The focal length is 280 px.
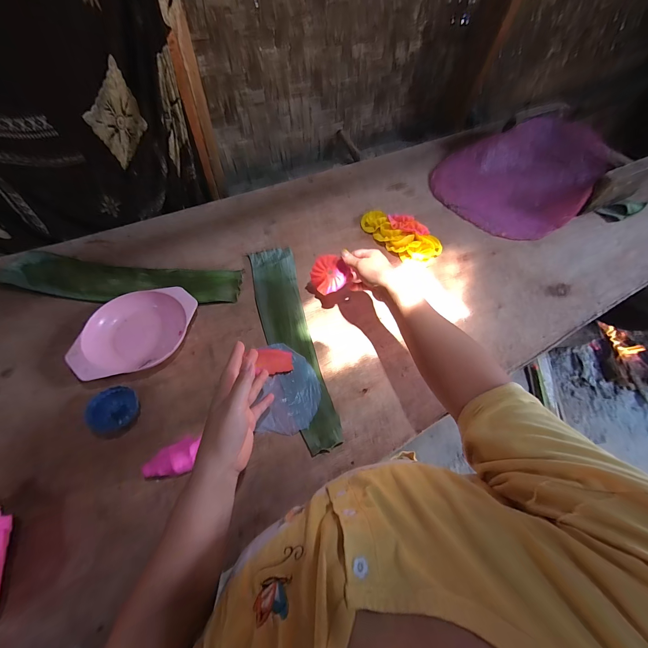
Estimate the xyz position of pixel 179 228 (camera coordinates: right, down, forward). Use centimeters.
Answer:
(-30.7, -20.2, 60.3)

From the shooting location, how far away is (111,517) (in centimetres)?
34.2

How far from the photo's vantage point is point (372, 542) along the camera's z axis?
220mm

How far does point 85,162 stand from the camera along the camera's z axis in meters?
0.514

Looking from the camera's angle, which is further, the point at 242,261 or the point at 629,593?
the point at 242,261

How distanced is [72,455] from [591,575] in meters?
0.522

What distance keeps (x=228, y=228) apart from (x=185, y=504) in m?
0.519

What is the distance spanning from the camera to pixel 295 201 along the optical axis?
67.0cm

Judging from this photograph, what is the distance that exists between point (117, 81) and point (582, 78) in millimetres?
1605

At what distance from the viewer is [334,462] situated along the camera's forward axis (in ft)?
1.285

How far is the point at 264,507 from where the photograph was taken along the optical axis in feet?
1.183

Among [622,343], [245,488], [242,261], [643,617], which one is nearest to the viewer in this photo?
[643,617]

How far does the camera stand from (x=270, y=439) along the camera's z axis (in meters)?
0.402

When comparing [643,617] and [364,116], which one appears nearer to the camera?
[643,617]

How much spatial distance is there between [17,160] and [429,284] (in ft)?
2.464

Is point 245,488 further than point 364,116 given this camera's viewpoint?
No

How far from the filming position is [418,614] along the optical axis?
0.178 metres

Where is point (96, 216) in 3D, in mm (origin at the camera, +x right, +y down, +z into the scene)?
(-463, -220, 579)

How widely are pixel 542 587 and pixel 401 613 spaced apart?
86 mm

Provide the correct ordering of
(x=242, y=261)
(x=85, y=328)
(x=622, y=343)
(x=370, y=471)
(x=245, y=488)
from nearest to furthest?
(x=370, y=471) → (x=245, y=488) → (x=85, y=328) → (x=242, y=261) → (x=622, y=343)

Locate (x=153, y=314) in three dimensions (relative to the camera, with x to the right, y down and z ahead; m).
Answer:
(-0.284, -0.016, 0.475)

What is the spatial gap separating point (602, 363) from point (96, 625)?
80.35 inches

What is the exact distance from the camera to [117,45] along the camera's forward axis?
0.428 m
